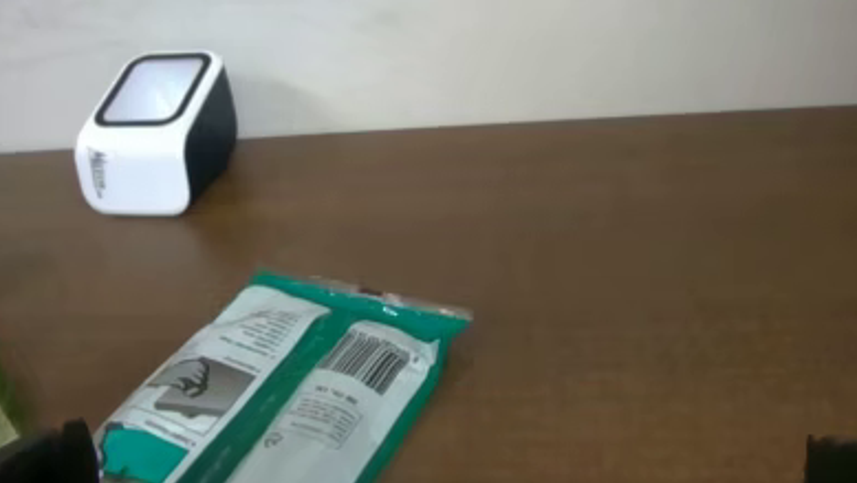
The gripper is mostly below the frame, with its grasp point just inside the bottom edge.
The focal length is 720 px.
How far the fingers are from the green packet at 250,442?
About 24.1 centimeters straight-line.
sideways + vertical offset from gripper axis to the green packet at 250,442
Go 8.1 centimeters to the left and 15.0 centimeters down.
